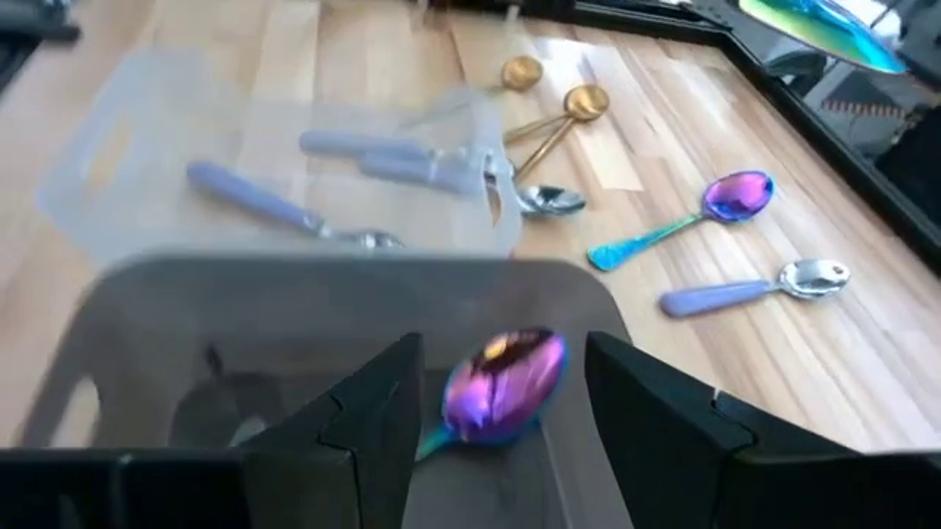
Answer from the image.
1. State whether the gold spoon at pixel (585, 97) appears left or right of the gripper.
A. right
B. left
A
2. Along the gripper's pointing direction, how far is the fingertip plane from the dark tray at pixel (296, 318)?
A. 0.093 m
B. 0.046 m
A
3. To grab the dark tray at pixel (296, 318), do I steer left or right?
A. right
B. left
B
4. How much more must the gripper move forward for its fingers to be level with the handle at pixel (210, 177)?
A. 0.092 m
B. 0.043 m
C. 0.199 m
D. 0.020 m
C
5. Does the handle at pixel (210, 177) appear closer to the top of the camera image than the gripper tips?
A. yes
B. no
A
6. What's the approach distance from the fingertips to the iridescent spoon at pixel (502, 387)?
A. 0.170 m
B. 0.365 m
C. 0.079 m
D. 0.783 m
C
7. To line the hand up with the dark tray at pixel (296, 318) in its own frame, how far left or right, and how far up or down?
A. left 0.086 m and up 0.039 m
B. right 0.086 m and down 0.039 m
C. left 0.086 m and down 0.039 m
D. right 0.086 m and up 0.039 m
C
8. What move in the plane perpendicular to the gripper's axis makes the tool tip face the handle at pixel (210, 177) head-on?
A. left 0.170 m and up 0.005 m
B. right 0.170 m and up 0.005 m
A
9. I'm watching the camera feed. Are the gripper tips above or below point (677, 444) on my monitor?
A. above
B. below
A
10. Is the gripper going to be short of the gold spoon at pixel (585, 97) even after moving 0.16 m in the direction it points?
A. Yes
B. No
A
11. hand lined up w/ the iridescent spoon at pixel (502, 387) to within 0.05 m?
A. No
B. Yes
A
